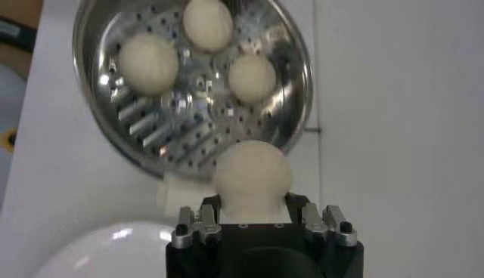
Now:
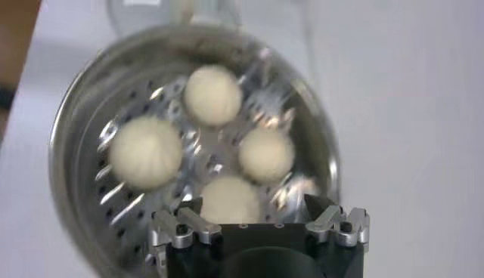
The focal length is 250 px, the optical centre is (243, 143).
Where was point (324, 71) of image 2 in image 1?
[326, 19]
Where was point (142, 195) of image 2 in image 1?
[144, 99]
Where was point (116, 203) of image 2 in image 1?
[123, 102]
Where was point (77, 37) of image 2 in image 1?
out of view
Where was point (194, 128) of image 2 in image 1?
[190, 49]
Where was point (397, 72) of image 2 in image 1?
[390, 18]
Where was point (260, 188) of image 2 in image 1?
[245, 108]
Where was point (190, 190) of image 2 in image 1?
[185, 102]
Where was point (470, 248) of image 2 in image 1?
[423, 174]
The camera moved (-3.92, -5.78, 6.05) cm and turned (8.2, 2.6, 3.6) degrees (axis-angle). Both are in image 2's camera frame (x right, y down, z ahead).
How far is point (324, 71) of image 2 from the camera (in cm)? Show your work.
Same point in image 1: (326, 19)
Lens distortion: small
With the camera's turn undone = (326, 19) rotated by (-8.2, -2.6, -3.6) degrees = (303, 58)
Parallax in x = 303 - 324 = -21 px
Pixels from centre = 303 - 243 = 60 px
Depth = (focal length · move right - pixels from centre · move ahead) / parallax = (250 · (-3.92) - 60 · 6.05) / (-21) = (-980 - 363) / (-21) = -1343 / (-21) = 64.0 cm
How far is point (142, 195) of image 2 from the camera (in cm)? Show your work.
Same point in image 1: (144, 99)
Lens distortion: small
With the camera's turn undone = (144, 99) rotated by (-8.2, -2.6, -3.6) degrees = (131, 141)
Parallax in y = 141 - 195 = -54 px
Pixels from centre = 141 - 143 = -2 px
Depth = (focal length · move down - pixels from centre · move ahead) / parallax = (250 · (-5.78) - (-2) · 6.05) / (-54) = (-1445 - (-12.1)) / (-54) = -1432.9 / (-54) = 26.5 cm
